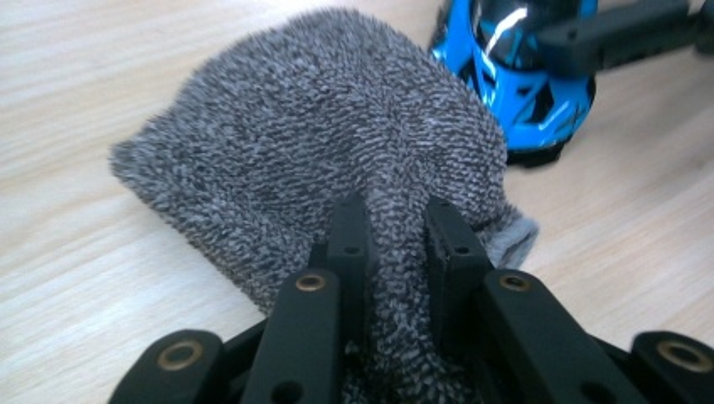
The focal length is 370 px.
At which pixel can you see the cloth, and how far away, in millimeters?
(322,127), 95 millimeters

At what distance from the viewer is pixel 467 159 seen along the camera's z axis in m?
0.10

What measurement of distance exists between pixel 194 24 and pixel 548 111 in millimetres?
153

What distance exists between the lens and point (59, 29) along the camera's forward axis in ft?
0.50

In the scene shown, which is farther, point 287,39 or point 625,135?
point 625,135

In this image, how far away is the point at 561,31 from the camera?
125 millimetres

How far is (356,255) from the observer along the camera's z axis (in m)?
0.07

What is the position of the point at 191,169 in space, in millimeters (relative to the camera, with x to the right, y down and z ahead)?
(-42, -8, 92)

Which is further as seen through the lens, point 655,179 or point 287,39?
point 655,179

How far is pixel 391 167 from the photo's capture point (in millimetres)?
93

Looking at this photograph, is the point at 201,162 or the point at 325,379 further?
the point at 201,162

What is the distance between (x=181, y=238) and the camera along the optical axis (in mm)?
130

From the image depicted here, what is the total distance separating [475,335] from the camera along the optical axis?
7.5 centimetres

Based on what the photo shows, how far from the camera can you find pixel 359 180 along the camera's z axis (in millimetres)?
92

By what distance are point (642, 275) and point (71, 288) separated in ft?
0.69

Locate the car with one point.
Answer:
(524, 86)

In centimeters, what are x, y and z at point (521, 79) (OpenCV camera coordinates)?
(6.3, -4.7, 14.0)

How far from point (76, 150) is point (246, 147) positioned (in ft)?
0.29
